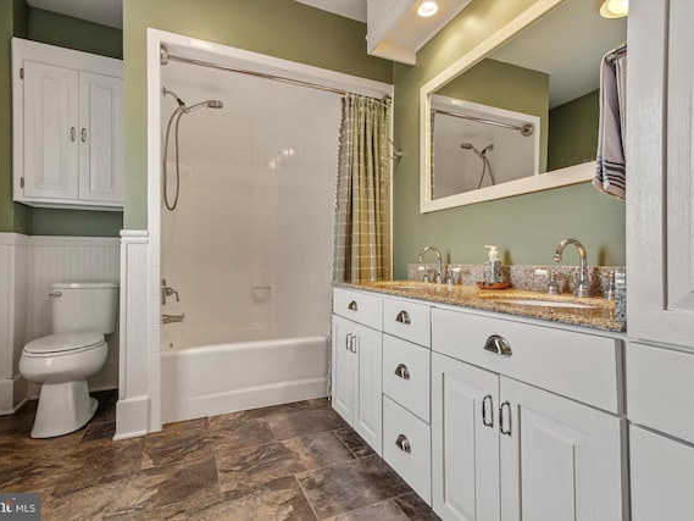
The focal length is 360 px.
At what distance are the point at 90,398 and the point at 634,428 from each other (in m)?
2.78

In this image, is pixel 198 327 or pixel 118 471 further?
pixel 198 327

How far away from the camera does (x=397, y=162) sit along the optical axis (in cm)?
249

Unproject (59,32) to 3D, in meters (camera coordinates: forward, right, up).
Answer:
(2.47, -1.97, 1.56)

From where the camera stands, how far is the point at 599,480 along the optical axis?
74cm

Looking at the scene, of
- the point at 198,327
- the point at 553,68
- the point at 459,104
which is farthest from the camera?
the point at 198,327

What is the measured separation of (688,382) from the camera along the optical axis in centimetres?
60

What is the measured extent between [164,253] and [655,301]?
9.34 feet

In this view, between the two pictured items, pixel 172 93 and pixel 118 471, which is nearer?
pixel 118 471

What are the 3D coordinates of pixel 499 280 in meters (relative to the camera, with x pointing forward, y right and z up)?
(1.57, 0.66, -0.08)

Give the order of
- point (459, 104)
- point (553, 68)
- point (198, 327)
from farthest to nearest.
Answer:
point (198, 327) > point (459, 104) > point (553, 68)

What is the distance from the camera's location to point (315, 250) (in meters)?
3.29

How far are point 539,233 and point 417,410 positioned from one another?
34.2 inches

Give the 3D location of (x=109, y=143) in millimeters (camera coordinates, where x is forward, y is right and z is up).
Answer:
(2410, -1586, 781)

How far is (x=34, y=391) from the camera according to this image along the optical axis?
2415mm

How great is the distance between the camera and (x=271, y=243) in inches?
124

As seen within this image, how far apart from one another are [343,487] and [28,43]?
10.1 feet

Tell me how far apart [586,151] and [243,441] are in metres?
2.00

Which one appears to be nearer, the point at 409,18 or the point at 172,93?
the point at 409,18

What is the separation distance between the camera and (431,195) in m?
2.14

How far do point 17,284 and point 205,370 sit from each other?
4.39 ft

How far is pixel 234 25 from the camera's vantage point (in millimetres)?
2163

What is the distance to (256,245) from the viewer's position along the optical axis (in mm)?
3093
